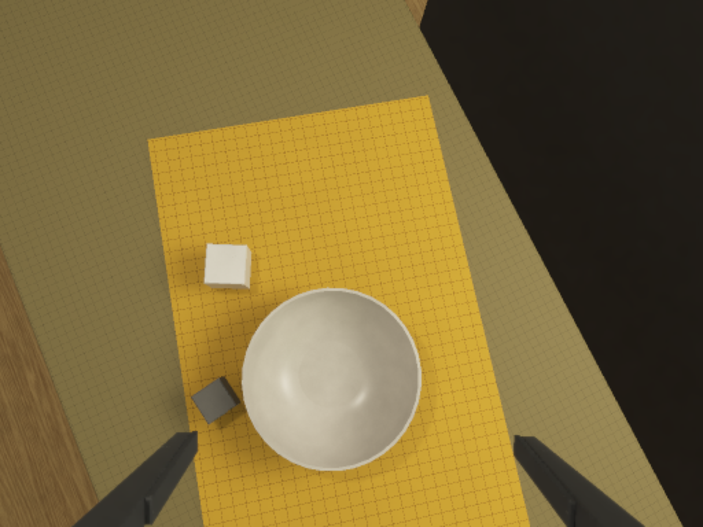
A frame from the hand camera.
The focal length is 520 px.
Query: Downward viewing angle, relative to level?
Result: 80°.
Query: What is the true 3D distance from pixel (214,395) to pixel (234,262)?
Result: 136 mm.
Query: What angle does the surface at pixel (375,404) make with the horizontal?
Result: 37°.
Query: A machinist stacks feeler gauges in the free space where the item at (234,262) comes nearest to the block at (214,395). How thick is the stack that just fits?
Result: 95 mm.
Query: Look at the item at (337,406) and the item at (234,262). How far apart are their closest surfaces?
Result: 45 mm.
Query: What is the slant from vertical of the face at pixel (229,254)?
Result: 90°.
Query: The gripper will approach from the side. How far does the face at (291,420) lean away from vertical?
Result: 47°.
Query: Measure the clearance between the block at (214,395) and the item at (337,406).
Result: 20 mm.
